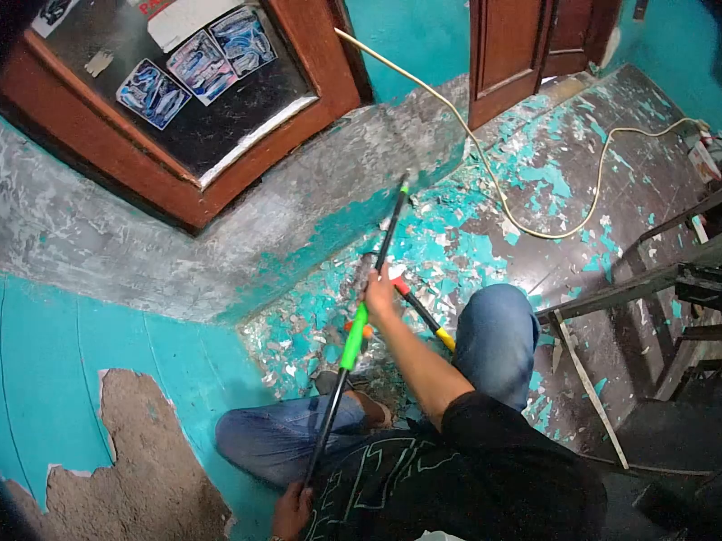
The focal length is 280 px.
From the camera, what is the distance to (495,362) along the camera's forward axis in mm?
340

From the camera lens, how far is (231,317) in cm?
86.7

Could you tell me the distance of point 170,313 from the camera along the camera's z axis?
0.63 meters

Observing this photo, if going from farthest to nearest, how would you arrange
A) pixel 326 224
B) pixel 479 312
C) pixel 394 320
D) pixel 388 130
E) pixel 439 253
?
pixel 439 253, pixel 326 224, pixel 388 130, pixel 394 320, pixel 479 312

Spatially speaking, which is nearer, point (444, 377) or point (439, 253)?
point (444, 377)

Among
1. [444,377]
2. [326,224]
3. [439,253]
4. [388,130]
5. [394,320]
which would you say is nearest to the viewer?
[444,377]

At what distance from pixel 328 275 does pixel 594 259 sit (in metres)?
0.96

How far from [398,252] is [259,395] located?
0.65 m

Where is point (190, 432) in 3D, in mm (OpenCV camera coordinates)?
(-371, 347, 438)

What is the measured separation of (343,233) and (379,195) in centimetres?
16.8

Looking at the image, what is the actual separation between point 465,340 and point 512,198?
27.48 inches

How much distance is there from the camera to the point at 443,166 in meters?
0.87

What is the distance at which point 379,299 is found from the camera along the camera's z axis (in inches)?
20.69

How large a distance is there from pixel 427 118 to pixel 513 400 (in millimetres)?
654

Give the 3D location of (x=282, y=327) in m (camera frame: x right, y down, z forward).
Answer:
(-0.273, 0.196, 0.920)

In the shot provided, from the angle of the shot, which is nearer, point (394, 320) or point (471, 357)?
point (471, 357)

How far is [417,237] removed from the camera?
0.90 m

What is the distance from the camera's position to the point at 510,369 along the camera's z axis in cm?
33.8

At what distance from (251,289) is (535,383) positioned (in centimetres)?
92.9

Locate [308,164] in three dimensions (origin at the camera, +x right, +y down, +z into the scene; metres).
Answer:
(-0.112, -0.222, 0.548)

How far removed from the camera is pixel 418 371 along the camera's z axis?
1.400 ft

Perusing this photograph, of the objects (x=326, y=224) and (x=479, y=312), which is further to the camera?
(x=326, y=224)

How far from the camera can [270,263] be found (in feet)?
2.50
